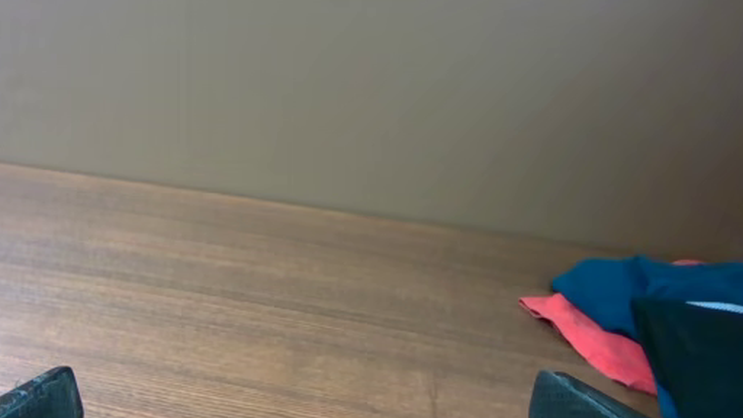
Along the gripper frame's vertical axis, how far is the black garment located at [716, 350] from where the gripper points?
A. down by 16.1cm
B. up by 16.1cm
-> A
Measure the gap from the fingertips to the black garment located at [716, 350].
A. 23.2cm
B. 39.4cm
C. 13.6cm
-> B
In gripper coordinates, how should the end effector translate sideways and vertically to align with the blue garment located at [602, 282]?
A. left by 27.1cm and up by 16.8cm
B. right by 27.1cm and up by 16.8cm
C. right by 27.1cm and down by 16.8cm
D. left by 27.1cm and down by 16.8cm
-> C
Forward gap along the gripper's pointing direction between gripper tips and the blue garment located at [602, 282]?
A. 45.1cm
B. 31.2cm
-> B
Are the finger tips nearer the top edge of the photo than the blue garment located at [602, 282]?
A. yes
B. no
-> B
